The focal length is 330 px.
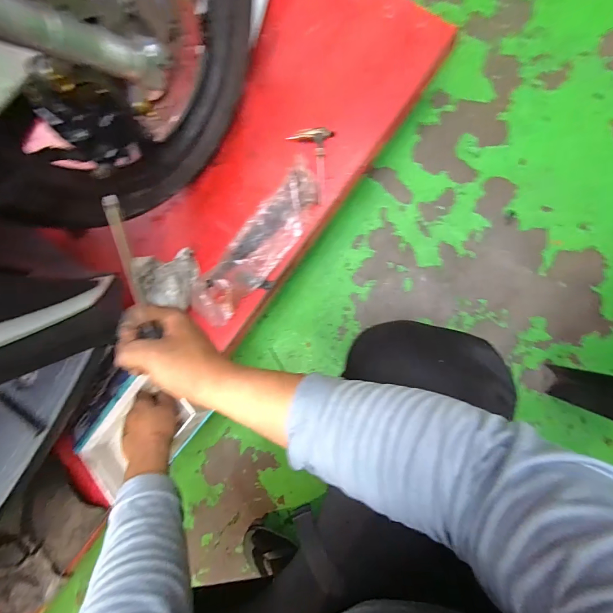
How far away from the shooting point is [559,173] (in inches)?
24.36

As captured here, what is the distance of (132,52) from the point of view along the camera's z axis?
327 millimetres

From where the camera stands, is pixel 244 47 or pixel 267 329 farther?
pixel 267 329

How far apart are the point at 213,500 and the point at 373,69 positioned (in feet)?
2.96

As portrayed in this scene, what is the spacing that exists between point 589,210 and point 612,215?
3.7 centimetres

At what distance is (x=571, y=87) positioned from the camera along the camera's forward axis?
2.021 ft

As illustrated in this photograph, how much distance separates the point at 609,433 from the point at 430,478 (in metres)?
0.59

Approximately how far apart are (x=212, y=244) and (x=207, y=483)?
526mm

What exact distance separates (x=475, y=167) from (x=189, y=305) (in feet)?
1.95

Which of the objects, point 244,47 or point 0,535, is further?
point 0,535

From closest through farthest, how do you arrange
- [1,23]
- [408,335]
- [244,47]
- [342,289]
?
[1,23] → [408,335] → [244,47] → [342,289]

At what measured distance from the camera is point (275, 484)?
72.3 centimetres

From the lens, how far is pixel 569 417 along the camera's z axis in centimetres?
61.4

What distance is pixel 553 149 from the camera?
0.62 meters

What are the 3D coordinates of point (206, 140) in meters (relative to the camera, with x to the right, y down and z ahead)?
(-0.167, -0.277, 0.558)

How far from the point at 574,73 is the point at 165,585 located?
39.40 inches

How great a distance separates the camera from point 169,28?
38.0 centimetres

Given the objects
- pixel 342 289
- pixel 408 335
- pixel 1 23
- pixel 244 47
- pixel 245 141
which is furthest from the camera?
pixel 342 289

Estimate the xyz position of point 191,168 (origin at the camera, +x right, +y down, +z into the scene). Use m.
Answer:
(-0.194, -0.232, 0.561)

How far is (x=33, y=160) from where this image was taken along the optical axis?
36.4 cm

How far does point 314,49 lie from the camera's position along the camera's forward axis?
56.0 centimetres

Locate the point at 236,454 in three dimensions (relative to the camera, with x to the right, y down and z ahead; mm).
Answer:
(-152, 320, 723)
